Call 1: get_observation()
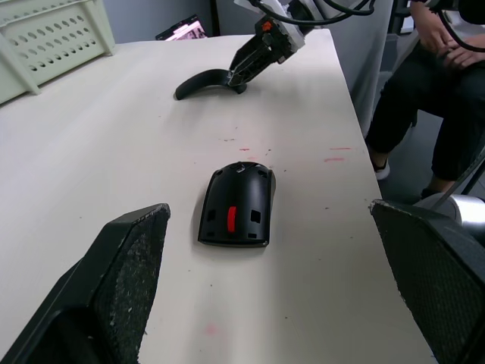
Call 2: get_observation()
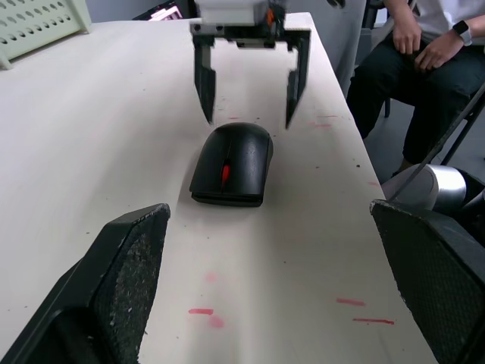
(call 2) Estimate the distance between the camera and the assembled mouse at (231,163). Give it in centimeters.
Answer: approx. 24.0 centimetres
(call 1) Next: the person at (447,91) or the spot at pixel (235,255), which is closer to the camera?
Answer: the spot at pixel (235,255)
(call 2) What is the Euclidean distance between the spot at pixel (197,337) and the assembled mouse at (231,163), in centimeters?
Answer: approx. 12.6 centimetres
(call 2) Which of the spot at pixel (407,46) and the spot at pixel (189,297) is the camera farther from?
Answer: the spot at pixel (407,46)
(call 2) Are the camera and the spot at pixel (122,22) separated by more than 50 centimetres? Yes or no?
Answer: yes
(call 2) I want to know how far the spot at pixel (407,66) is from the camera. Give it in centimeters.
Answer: approx. 93.8 centimetres
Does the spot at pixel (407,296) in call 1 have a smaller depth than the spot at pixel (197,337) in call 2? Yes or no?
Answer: yes
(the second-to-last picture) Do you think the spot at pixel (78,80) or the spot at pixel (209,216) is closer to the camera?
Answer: the spot at pixel (209,216)
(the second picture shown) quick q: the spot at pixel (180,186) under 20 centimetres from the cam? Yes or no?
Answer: no
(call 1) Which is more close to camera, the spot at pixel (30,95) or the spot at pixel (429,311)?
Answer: the spot at pixel (429,311)
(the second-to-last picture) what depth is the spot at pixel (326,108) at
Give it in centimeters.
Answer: approx. 39.2 centimetres
